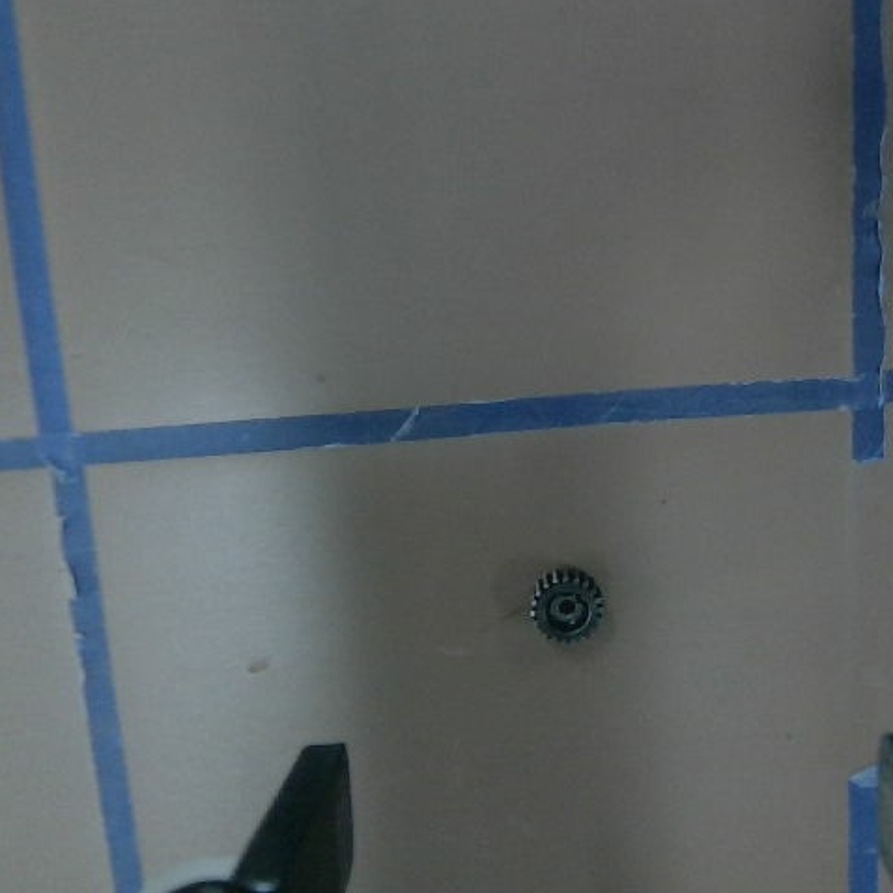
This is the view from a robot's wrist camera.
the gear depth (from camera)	26.7 cm
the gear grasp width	2.2 cm
